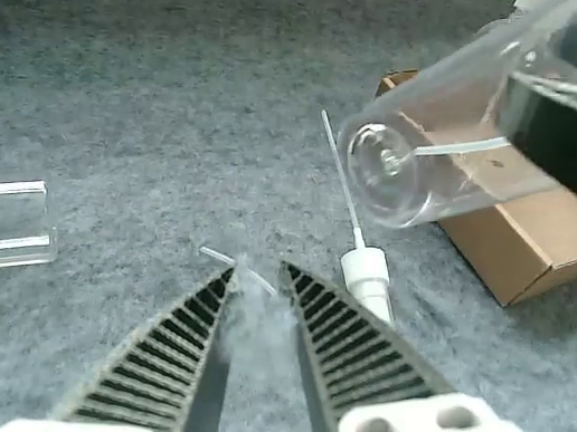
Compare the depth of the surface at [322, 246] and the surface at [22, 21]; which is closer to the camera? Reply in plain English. Should be the surface at [322, 246].
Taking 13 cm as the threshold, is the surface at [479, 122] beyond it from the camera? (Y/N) N
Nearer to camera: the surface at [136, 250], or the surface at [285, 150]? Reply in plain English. Looks like the surface at [136, 250].
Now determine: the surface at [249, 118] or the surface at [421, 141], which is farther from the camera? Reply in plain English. The surface at [249, 118], I'd say.
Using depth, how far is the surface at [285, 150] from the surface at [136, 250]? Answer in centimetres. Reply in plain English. Somewhere around 11.8 cm.
